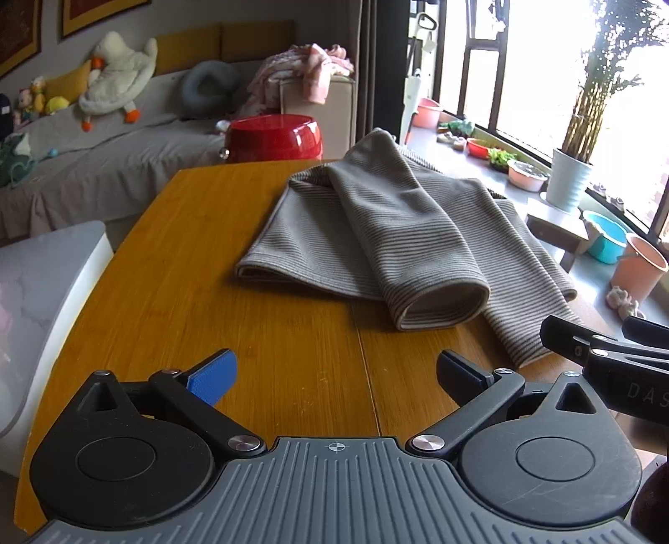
Let me know the depth of point (432, 375). Report lengths in cm. A rough figure will do. Just the number.
Answer: 21
Let me know whether point (298, 318) is farther from the camera than 13 centimetres. Reply YES or NO.
Answer: YES
Depth of point (415, 74) from the viewer (cm)? A rough figure will do. Just the number.
Answer: 338
Tell me how far it is between point (415, 74) and point (298, 318). Report lengths in cm. A rough figure will do. Just the number.
Answer: 425
